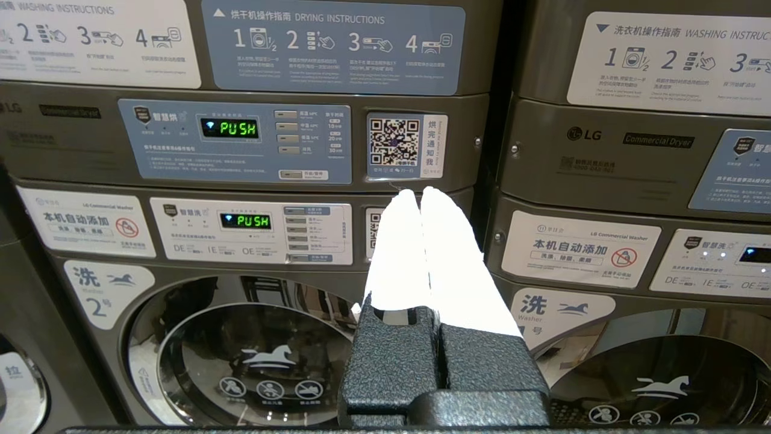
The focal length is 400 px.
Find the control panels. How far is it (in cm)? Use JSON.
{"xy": [235, 141], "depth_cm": 49.6}
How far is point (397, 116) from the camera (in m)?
0.488
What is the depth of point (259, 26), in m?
0.429
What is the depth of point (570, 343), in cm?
64.5
